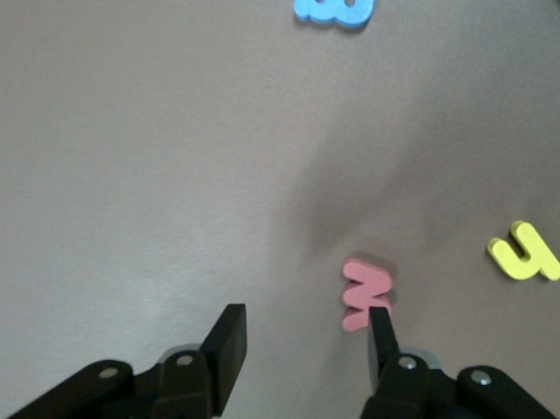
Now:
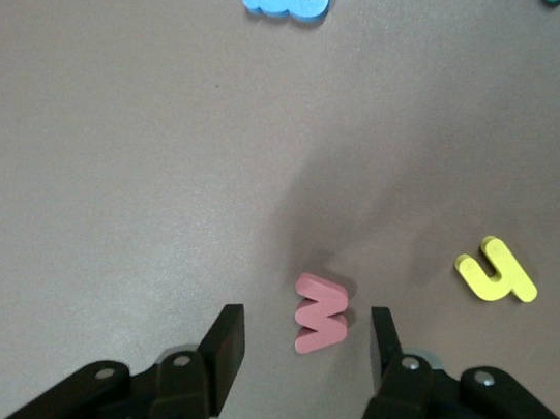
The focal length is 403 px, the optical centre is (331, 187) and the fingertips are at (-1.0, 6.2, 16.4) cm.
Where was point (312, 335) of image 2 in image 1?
[358, 315]
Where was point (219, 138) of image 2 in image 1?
[268, 134]
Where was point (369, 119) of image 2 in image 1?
[407, 115]
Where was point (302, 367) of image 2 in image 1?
[349, 344]
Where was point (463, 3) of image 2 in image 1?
[493, 9]
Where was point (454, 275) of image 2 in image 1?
[487, 257]
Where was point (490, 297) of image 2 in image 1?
[520, 276]
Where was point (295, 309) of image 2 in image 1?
[342, 291]
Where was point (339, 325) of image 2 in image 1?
[383, 304]
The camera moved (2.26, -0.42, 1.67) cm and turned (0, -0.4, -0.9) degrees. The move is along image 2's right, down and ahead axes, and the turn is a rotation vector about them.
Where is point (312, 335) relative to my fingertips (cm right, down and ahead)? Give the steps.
In image 1: (358, 315)
Lens distortion: small
Corrected for the turn = (358, 315) rotated by (0, 0.4, 0.9) degrees = (359, 315)
Shift in x = 359 - 312 = 47 px
Pixels from centre = 359 - 331 = 28 px
Depth = (focal length · move right - pixels from centre · move ahead) / shift = (403 · 2.26 - 28 · 1.67) / 47 = (910.78 - 46.76) / 47 = 864.02 / 47 = 18.4 cm
Right of the camera = (x - centre x) · depth / focal length = (312 - 331) · 18.4 / 403 = -0.9 cm
Down from the camera = (y - centre y) · depth / focal length = (335 - 187) · 18.4 / 403 = 6.8 cm
From the fingertips = (right, down, depth) - fingertips = (-0.9, 6.8, 18.4) - (-1.0, 6.2, 16.4) = (0.1, 0.6, 2.0) cm
Would closing now pinch that exact spot? no
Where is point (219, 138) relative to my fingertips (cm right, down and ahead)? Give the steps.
In image 1: (268, 134)
Lens distortion: small
Corrected for the turn = (268, 134) rotated by (0, 0.4, 0.9) degrees = (272, 133)
Shift in x = 272 - 219 = 53 px
Pixels from centre = 272 - 331 = -59 px
Depth = (focal length · move right - pixels from centre · move ahead) / shift = (403 · 2.26 - (-59) · 1.67) / 53 = (910.78 - (-98.53)) / 53 = 1009.31 / 53 = 19.0 cm
Right of the camera = (x - centre x) · depth / focal length = (219 - 331) · 19.0 / 403 = -5.3 cm
Down from the camera = (y - centre y) · depth / focal length = (138 - 187) · 19.0 / 403 = -2.3 cm
From the fingertips = (right, down, depth) - fingertips = (-5.3, -2.3, 19.0) - (-1.0, 6.2, 16.4) = (-4.3, -8.5, 2.6) cm
Would closing now pinch that exact spot? no
